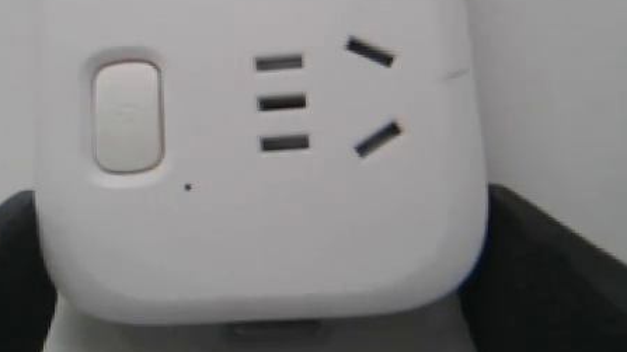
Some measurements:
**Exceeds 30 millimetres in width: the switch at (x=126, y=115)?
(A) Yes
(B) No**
(B) No

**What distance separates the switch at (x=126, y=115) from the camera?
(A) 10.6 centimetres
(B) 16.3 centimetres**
(A) 10.6 centimetres

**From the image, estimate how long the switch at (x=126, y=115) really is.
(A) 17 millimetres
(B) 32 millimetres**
(A) 17 millimetres

